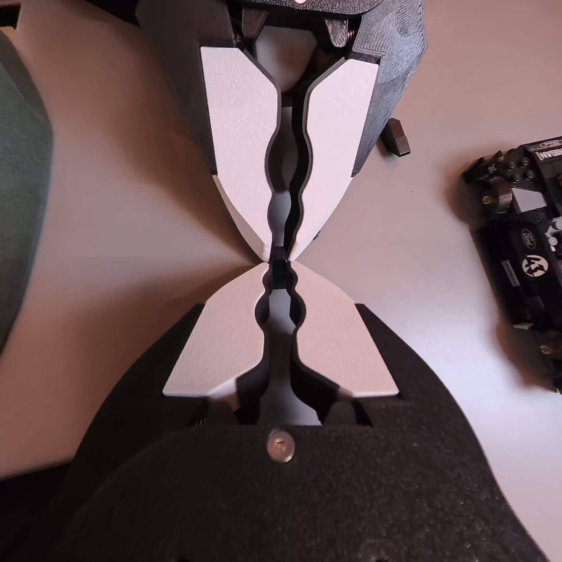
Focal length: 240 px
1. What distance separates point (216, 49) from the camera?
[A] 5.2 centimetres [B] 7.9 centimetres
B
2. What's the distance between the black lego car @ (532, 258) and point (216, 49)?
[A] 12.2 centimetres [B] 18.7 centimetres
B
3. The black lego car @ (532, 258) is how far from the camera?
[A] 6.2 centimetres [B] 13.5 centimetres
B
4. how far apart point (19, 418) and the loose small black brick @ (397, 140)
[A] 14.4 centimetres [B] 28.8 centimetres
B
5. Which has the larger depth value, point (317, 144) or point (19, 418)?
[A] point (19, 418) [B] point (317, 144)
A
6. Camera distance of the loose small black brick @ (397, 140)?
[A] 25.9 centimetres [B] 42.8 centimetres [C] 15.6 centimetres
C
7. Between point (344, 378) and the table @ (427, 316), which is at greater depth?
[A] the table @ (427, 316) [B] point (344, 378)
A
